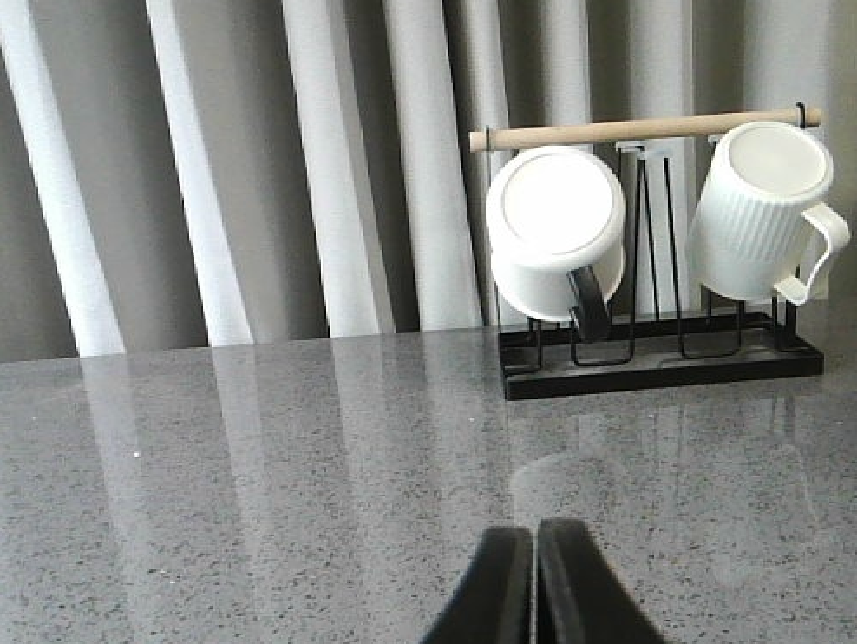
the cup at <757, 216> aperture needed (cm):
10
